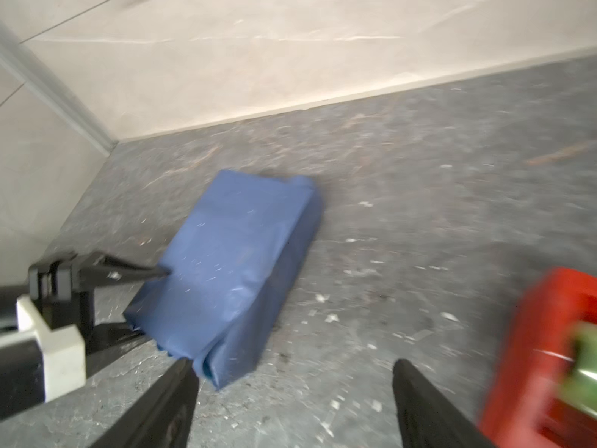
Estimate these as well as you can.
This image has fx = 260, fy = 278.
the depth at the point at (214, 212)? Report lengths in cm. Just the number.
29.6
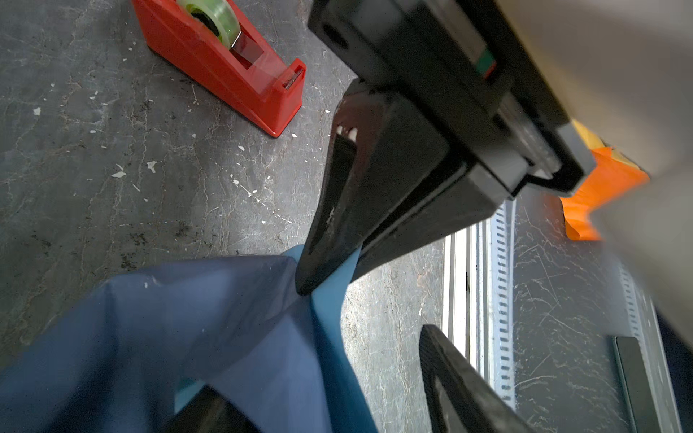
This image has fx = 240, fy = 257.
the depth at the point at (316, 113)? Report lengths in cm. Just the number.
31.1
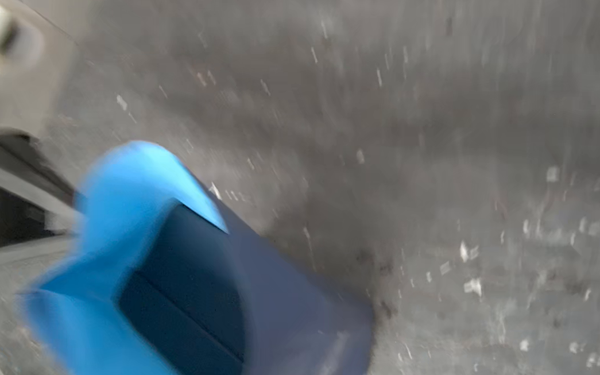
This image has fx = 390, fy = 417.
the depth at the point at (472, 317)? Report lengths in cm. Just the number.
28.3
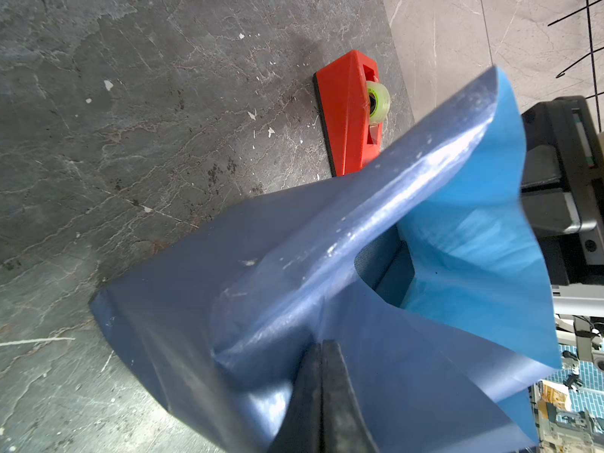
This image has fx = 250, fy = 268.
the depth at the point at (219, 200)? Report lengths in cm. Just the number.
22.0
